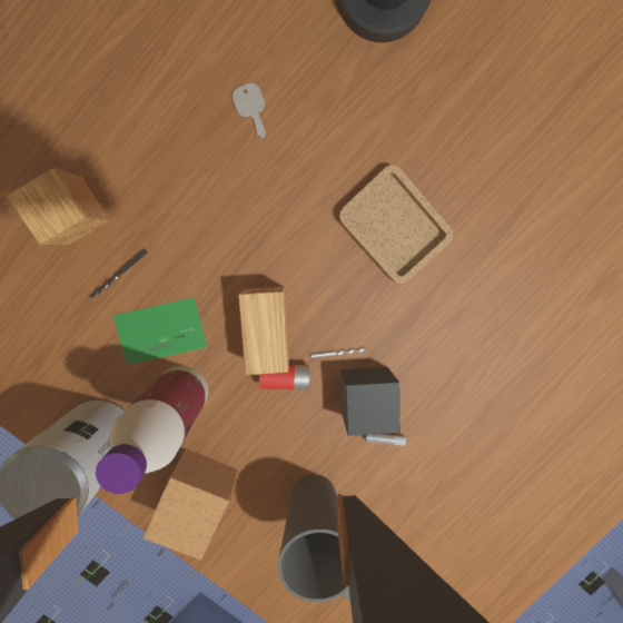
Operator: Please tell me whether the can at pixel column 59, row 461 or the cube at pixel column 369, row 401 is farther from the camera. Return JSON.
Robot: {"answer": "cube"}
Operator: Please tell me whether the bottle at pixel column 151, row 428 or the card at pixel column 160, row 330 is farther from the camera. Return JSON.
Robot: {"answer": "card"}
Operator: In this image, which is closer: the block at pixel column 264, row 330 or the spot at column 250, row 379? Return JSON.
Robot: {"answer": "block at pixel column 264, row 330"}
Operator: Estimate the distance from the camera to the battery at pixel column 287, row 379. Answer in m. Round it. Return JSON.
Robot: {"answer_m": 0.42}
